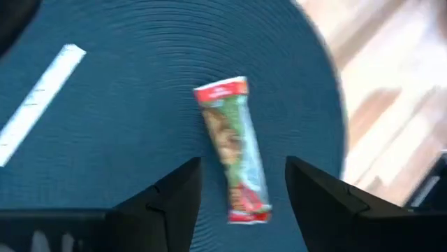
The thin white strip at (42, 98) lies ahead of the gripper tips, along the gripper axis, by 56 millimetres.
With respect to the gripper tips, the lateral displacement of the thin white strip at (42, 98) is 138 millimetres to the left.
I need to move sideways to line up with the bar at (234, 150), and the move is 3 millimetres to the left.
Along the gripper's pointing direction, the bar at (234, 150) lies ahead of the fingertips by 77 millimetres.
